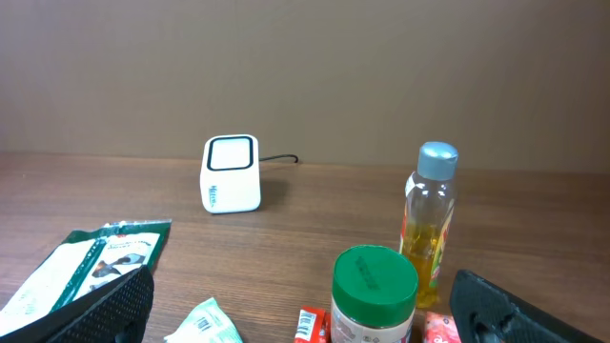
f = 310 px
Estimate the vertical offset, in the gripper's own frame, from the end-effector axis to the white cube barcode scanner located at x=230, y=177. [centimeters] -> 12.5 cm down.
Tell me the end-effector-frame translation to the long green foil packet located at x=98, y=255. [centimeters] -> 24.5 cm left / 17.4 cm down / 21.8 cm forward.
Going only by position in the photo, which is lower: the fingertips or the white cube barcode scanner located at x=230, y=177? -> The fingertips.
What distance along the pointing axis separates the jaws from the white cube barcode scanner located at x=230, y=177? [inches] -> 13.1 in.
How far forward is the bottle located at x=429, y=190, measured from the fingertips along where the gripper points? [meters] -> 0.173 m.
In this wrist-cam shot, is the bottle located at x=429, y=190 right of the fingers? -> Yep.
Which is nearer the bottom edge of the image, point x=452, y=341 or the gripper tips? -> Point x=452, y=341.
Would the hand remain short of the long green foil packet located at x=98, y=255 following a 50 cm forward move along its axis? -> Nope.
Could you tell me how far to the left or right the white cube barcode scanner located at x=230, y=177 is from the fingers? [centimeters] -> 10.7 cm left.
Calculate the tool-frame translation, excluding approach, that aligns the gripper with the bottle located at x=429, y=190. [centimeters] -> 11.3 cm right / 5.9 cm down.
